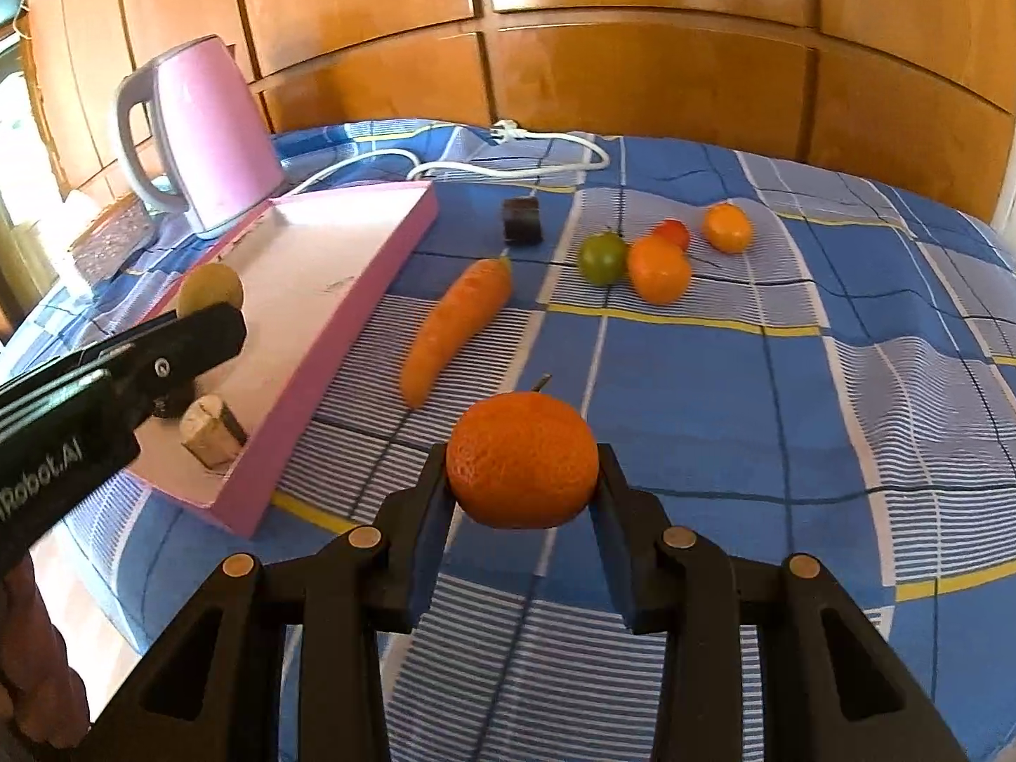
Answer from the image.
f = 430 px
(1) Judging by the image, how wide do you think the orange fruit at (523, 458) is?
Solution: 36mm
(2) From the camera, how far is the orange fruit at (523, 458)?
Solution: 93mm
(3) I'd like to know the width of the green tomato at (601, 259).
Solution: 29mm
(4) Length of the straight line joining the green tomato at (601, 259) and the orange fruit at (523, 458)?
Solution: 176mm
